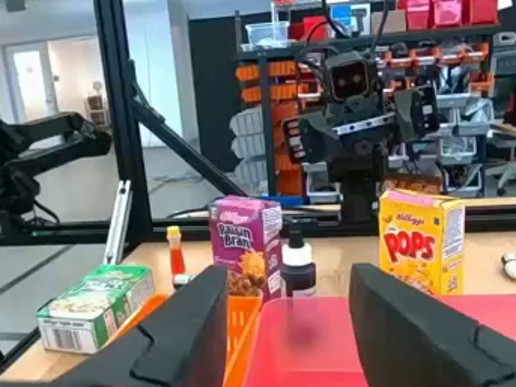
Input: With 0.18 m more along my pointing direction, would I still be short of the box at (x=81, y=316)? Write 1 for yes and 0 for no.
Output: 1
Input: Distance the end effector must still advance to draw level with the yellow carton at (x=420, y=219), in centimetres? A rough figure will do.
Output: 34 cm
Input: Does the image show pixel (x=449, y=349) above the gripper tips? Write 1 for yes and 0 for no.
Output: 0
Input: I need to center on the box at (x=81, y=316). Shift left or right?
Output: left
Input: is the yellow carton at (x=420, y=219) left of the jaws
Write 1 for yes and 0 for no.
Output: 0
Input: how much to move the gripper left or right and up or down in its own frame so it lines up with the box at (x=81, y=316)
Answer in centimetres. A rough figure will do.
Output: 17 cm to the left, then 22 cm down
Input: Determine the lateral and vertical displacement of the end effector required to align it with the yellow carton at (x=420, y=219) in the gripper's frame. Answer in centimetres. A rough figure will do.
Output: 16 cm to the right, then 13 cm down
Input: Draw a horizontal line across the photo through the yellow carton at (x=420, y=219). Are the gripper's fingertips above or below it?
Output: below
